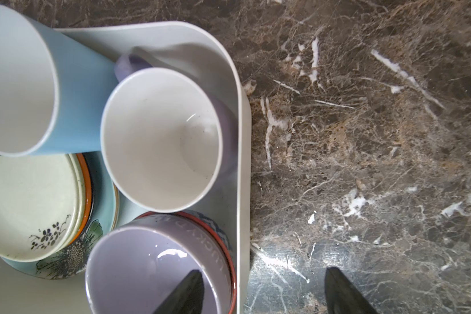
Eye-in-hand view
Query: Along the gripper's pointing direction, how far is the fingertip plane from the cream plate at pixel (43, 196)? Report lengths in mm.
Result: approx. 117 mm
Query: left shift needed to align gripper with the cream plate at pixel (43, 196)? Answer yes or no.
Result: yes
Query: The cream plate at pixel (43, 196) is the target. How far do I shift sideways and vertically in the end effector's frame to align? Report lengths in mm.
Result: 242 mm left, 32 mm down
